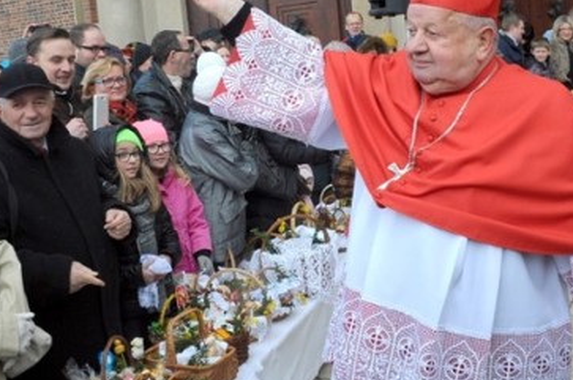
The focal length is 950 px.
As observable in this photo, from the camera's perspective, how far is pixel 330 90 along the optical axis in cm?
298

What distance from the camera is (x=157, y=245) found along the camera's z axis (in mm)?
4759

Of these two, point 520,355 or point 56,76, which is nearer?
point 520,355

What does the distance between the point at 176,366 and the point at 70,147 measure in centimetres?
104

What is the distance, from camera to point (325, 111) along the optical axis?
303 cm

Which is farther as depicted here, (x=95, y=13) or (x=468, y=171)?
(x=95, y=13)

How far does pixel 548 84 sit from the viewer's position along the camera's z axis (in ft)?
9.10

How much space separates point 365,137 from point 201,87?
0.65 metres

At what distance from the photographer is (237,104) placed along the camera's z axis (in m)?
3.10

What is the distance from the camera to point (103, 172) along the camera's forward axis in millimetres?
4597

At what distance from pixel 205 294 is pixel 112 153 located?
839mm

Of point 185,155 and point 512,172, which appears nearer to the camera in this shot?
point 512,172

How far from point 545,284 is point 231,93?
1.16 metres

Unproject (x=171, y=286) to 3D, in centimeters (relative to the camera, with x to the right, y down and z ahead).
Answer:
(-59, 49, 491)

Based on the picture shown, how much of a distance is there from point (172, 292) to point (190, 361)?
89 cm

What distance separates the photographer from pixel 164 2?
1244cm

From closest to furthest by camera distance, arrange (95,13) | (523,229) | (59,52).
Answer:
(523,229), (59,52), (95,13)

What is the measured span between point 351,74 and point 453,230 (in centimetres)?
66

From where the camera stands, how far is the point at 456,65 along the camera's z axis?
2.74m

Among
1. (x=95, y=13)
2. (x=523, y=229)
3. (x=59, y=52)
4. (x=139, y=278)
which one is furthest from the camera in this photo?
(x=95, y=13)

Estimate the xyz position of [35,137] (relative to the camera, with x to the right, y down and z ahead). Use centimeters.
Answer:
(-102, -21, 386)

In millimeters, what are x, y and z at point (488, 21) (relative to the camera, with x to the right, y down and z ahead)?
(598, -500, 2775)

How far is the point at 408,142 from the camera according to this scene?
2.82 meters
